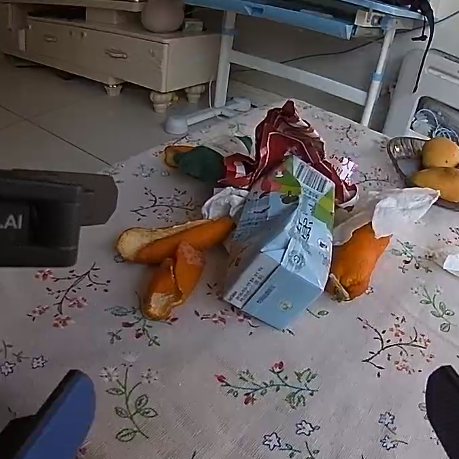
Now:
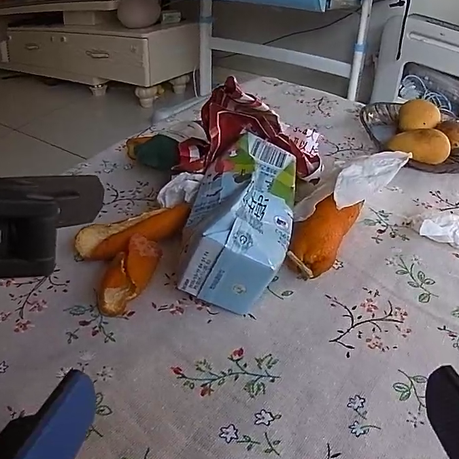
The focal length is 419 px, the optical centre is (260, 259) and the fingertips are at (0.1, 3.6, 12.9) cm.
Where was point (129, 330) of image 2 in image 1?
[173, 335]
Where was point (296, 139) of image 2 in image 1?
[335, 166]
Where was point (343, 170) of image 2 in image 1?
[380, 201]
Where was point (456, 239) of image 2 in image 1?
out of view
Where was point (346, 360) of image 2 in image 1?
[377, 379]
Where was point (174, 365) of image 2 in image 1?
[218, 373]
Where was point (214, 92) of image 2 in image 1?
[271, 113]
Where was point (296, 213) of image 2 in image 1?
[334, 238]
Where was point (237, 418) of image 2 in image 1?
[279, 427]
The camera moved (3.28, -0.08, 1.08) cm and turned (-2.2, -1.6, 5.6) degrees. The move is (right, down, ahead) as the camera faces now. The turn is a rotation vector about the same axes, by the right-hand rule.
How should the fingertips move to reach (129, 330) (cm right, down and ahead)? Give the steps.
In image 1: (173, 335)
Lens distortion: small
Corrected for the turn = (173, 335) rotated by (2.2, 1.6, -5.6) degrees = (193, 326)
Disparity in x = 193 - 129 = 64 px
Pixels from centre = 193 - 260 = -67 px
Depth = (focal length · move right - pixels from centre · move ahead) / disparity = (419 · 3.28 - (-67) · 1.08) / 64 = (1374.32 - (-72.36)) / 64 = 1446.68 / 64 = 22.6 cm
Right of the camera ≈ -7.4 cm
Down from the camera ≈ 4.0 cm
From the fingertips = (right, down, depth) - fingertips = (-7.4, 4.0, 22.6) - (0.1, 3.6, 12.9) = (-7.5, 0.4, 9.7) cm
Between the fingers? no
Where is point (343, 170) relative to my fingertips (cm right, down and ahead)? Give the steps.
In image 1: (380, 201)
Lens distortion: small
Corrected for the turn = (380, 201) rotated by (2.2, 1.6, -5.6) degrees = (386, 172)
Disparity in x = 386 - 343 = 43 px
Pixels from centre = 386 - 260 = 126 px
Depth = (focal length · move right - pixels from centre · move ahead) / disparity = (419 · 3.28 - 126 · 1.08) / 43 = (1374.32 - 136.08) / 43 = 1238.24 / 43 = 28.8 cm
Right of the camera ≈ 5.8 cm
Down from the camera ≈ -6.3 cm
From the fingertips = (right, down, depth) - fingertips = (5.8, -6.3, 28.8) - (0.1, 3.6, 12.9) = (5.7, -9.9, 15.9) cm
Between the fingers? no
